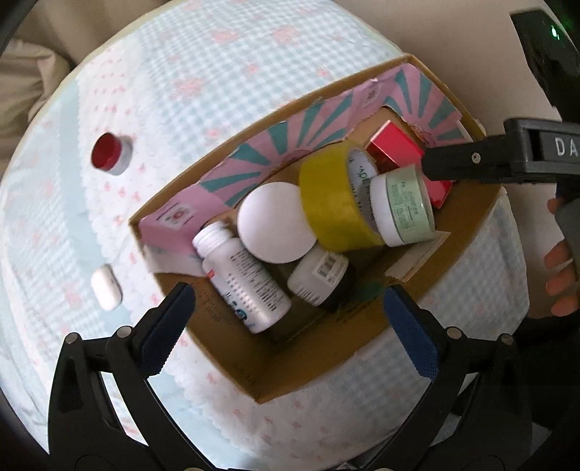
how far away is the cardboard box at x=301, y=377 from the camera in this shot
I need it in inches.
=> about 4.7 in
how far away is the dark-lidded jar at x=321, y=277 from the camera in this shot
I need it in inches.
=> about 6.8 in
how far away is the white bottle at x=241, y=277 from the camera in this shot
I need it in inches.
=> about 6.8 in
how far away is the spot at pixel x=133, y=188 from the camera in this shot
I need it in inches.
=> about 9.3 in
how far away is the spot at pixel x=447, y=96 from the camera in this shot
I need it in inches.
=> about 6.4 in
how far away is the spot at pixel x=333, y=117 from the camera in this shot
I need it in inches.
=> about 7.5 in
